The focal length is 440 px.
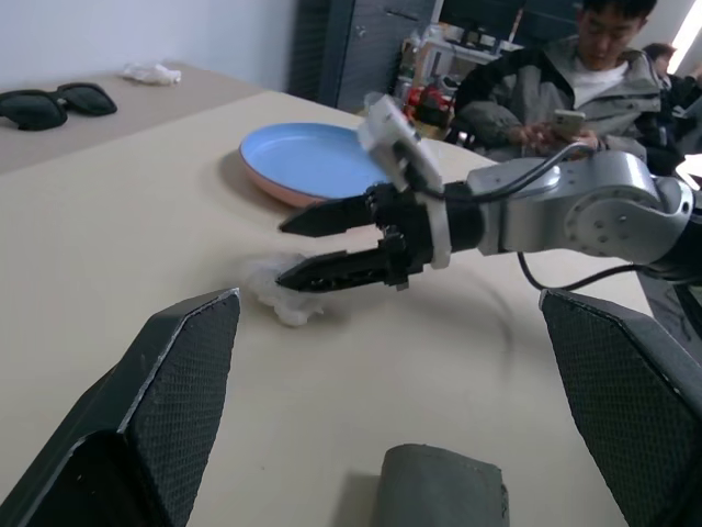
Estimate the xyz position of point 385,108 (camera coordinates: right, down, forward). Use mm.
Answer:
(19, -93, 252)

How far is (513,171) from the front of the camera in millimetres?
292

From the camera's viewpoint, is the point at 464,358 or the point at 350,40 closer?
the point at 464,358

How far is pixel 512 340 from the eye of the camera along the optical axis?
33.0cm

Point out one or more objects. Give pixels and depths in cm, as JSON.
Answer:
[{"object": "person", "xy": [570, 66], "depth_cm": 126.0}]

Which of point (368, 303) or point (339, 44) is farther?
point (339, 44)

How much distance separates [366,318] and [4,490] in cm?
21.5

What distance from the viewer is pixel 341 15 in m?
1.05

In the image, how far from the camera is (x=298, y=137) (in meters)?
0.55

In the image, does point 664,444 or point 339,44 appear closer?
point 664,444

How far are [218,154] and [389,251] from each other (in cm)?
30.8

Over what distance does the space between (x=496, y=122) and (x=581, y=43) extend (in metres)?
0.31

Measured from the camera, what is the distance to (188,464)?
71 millimetres

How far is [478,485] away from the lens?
19.1cm

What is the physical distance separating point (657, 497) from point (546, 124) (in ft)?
4.40

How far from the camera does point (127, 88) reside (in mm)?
632

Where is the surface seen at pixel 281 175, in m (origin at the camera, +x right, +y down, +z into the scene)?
(-0.077, -0.099, 0.463)

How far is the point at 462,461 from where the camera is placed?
200 millimetres
